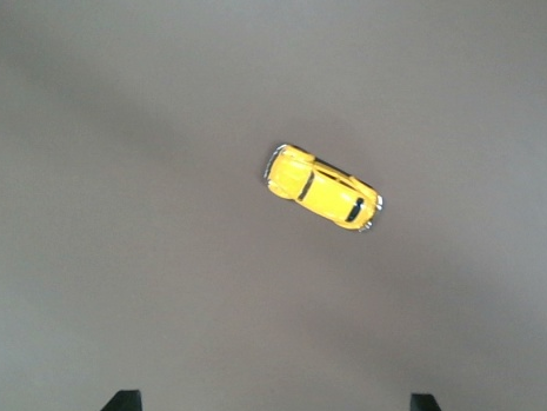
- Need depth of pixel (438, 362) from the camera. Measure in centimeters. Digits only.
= 46.0
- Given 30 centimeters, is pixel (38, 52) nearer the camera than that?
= no
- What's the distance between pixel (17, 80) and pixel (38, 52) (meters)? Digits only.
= 0.036
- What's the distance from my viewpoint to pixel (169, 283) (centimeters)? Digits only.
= 48.7
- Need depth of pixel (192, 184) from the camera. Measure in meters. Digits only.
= 0.459
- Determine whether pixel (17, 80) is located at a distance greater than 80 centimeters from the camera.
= no
